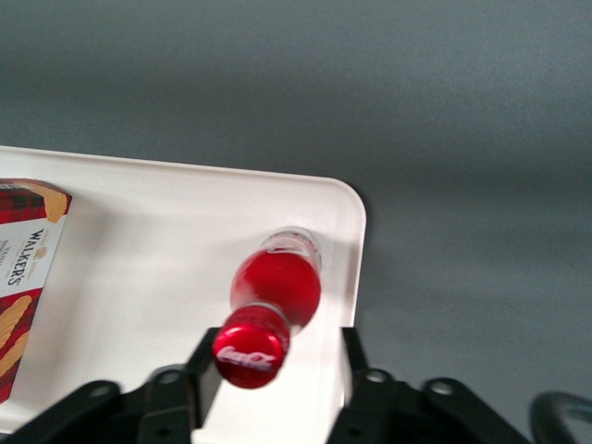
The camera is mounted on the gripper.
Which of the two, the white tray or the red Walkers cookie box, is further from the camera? The white tray.
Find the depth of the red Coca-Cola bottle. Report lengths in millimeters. 167 mm.
